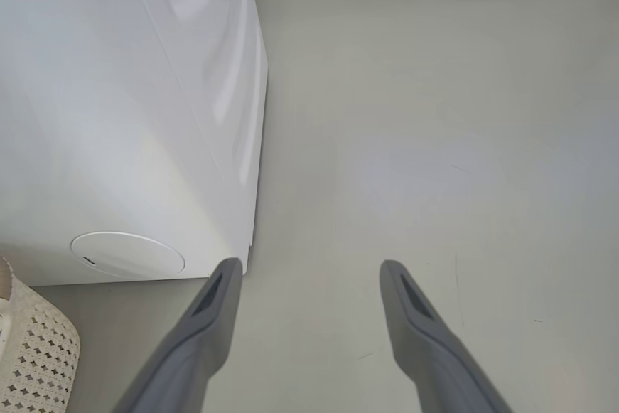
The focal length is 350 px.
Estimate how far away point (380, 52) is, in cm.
61.5
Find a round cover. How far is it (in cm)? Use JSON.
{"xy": [127, 254], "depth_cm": 34.8}
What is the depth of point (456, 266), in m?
0.386
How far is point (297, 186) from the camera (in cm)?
47.6
